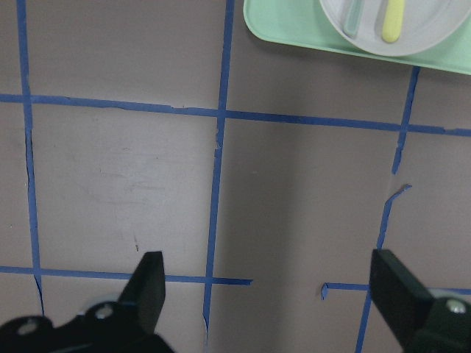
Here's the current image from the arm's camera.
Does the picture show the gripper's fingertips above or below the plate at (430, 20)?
The gripper's fingertips appear below the plate at (430, 20) in the picture.

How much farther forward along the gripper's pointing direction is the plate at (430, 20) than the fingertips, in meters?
Looking down the gripper's axis, the fingertips are behind the plate at (430, 20) by 0.300 meters.

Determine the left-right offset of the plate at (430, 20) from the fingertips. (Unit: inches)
To line the gripper up with the plate at (430, 20), it needs to move 8.3 inches to the right.

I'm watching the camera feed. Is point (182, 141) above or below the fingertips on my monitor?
In the photo, point (182, 141) is above the fingertips.

